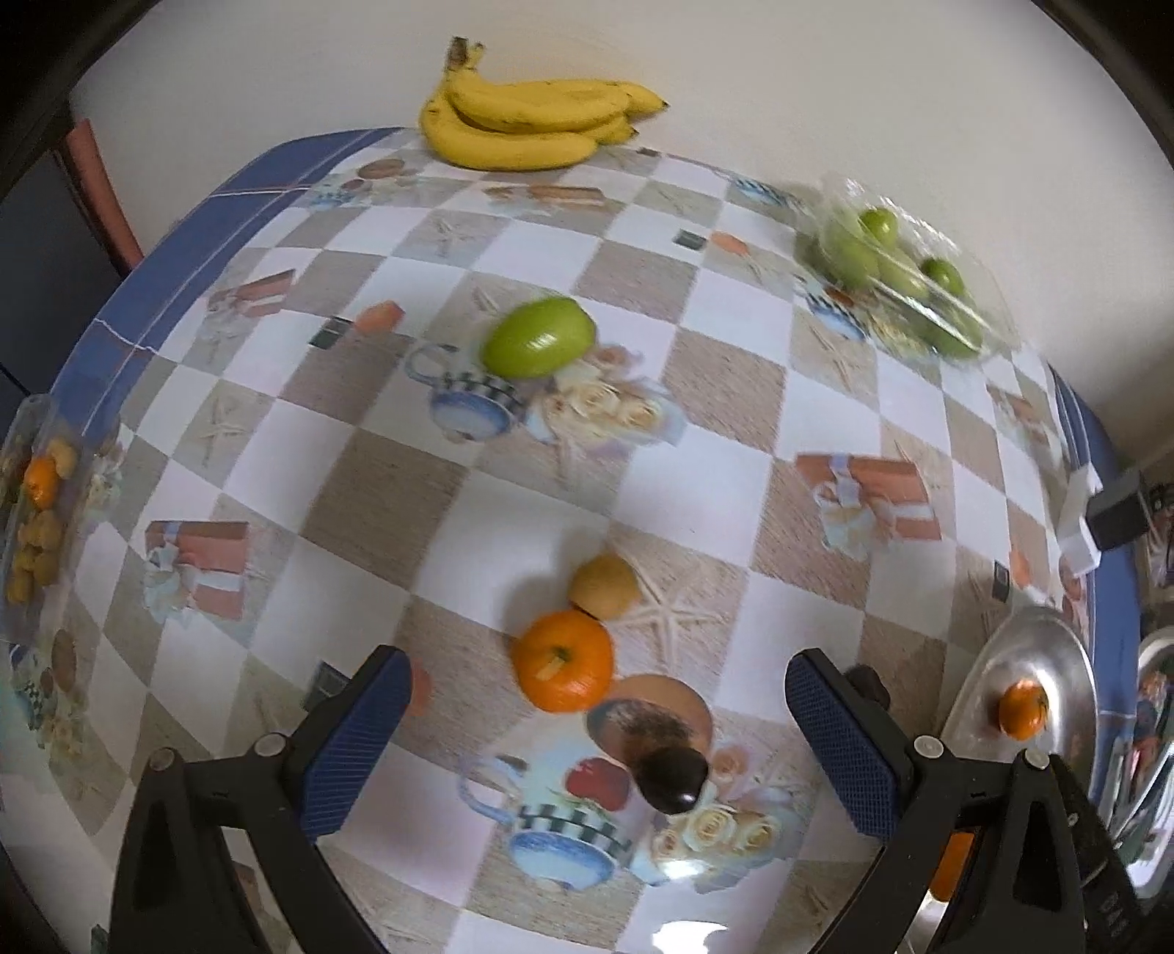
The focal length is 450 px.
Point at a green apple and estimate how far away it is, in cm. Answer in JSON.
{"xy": [538, 336], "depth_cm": 19.2}
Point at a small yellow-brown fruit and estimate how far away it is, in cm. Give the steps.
Pixel: (606, 585)
Endpoints: (574, 608), (633, 570)
Span in pixels = √((633 − 574)² + (608 − 570)²) = 70 px
True span ≈ 2.6 cm
Distance from the camera = focal length × true span ÷ span in pixels = 450 × 2.6 ÷ 70 = 16.7 cm
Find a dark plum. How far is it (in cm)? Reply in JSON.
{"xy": [673, 780], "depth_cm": 14.1}
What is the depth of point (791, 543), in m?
0.197
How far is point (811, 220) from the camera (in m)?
0.312
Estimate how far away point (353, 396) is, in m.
0.207
